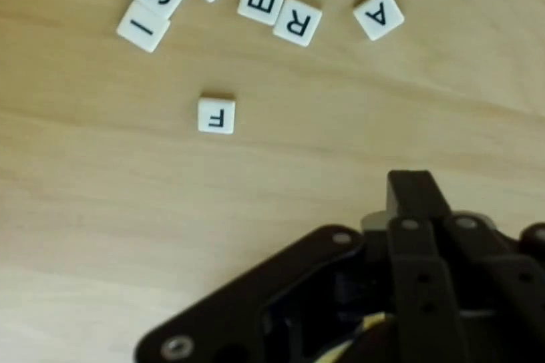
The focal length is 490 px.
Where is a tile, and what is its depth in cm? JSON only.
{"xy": [379, 13], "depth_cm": 23.1}
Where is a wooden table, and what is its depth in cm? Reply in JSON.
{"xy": [528, 101], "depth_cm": 26.6}
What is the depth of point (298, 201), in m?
0.295
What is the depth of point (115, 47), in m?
0.236
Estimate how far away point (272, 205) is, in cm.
29.6
